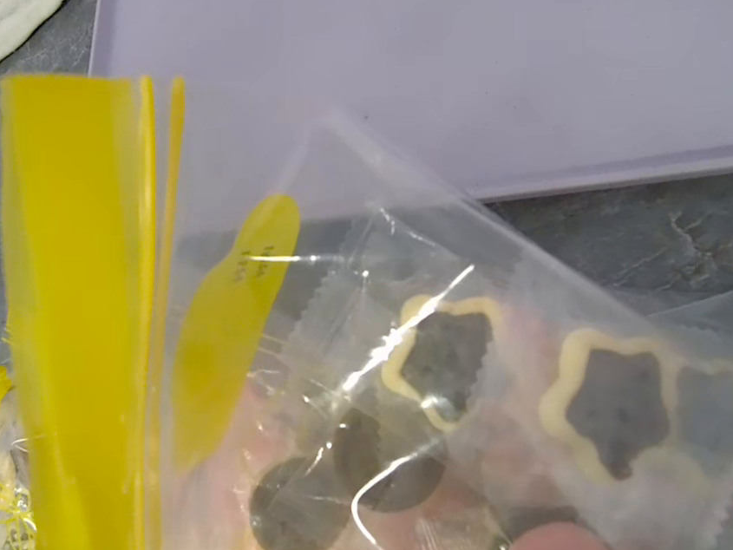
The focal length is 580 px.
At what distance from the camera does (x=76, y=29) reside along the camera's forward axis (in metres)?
0.401

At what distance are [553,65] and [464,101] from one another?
0.032 m

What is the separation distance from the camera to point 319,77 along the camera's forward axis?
0.282 meters

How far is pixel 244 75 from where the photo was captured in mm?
307

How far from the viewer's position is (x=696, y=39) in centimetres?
21.3

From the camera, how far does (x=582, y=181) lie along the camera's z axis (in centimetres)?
21.6

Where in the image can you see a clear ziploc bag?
(481,434)

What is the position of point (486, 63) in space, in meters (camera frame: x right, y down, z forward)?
(0.043, -0.074, 0.245)

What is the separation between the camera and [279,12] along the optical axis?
11.94 inches

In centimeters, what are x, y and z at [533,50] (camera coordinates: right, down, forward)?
(5.8, -7.5, 23.7)

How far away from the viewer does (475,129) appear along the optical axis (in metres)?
0.240

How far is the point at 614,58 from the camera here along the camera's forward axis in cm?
22.3
